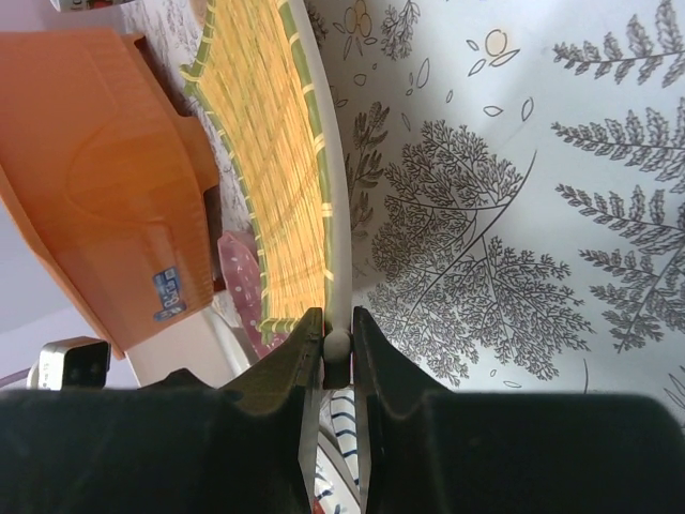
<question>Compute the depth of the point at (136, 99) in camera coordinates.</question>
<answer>approximately 38.9 cm</answer>
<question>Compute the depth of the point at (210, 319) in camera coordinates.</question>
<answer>approximately 79.9 cm</answer>
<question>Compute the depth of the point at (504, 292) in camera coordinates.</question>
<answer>approximately 15.9 cm</answer>
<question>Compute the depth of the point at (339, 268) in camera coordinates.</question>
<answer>approximately 12.4 cm</answer>
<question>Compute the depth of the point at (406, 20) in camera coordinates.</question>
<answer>approximately 14.6 cm</answer>
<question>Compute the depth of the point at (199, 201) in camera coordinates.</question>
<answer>approximately 43.2 cm</answer>
